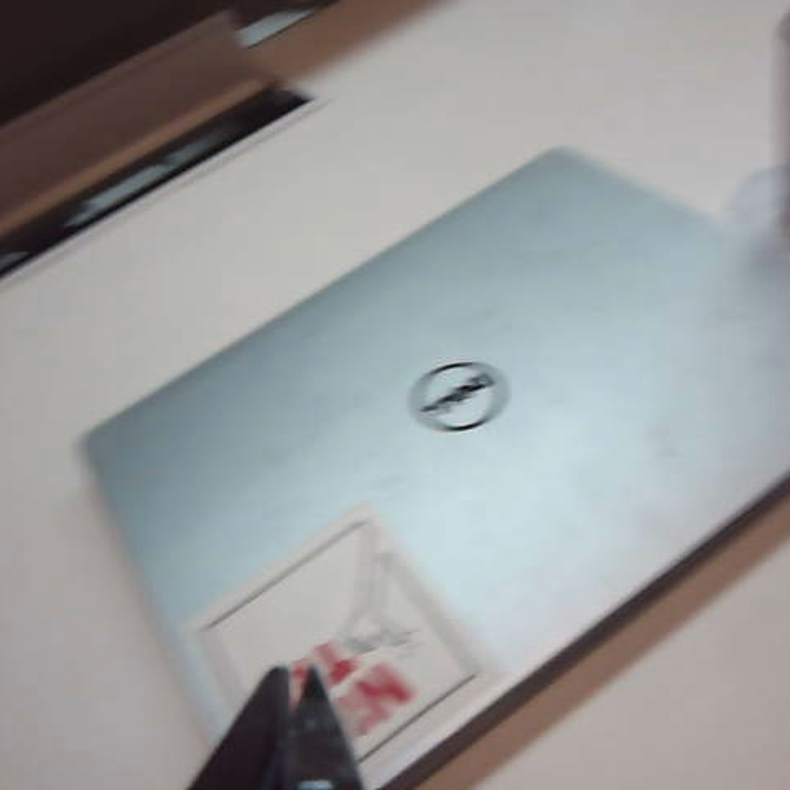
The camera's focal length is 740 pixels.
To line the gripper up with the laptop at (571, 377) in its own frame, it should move 9.6 centimetres to the right and 7.1 centimetres down.
